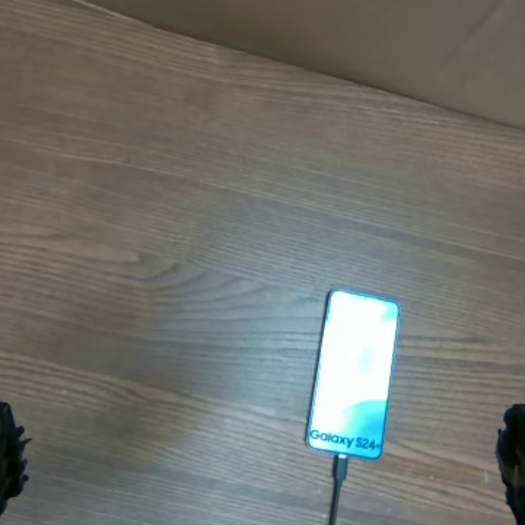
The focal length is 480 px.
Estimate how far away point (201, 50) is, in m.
0.529
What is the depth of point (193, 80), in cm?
52.2
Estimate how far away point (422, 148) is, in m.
0.540
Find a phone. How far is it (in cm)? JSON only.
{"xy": [349, 413], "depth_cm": 46.5}
